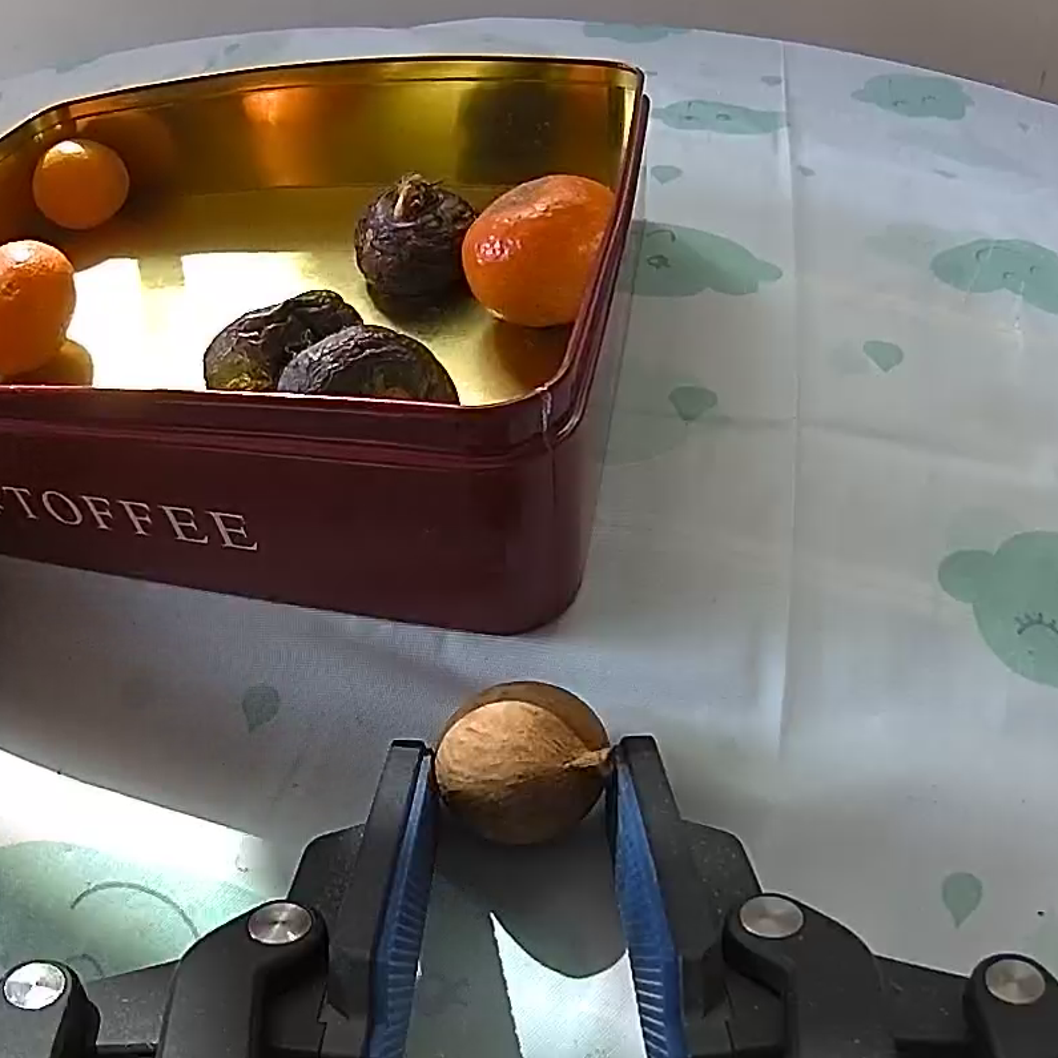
Quick one: the single longan wider than 5 centimetres? (yes/no) Answer: no
In the image, does the single longan appear up or down from the tin at <312, 518>? Answer: down
The white cloth at <1057, 451> is staying where it is; to get the single longan there, must it go farther from the camera or closer to it? Answer: farther
The spot occupied by the white cloth at <1057, 451> is where the tin at <312, 518> needs to end up; what move in the camera's left/right, up/down and forward/back directions gets it there? Answer: right 16.9 centimetres, up 2.0 centimetres, forward 4.1 centimetres
In the wrist camera image, does the tin at <312, 518> need to be moved right or left to be at the single longan? Answer: right
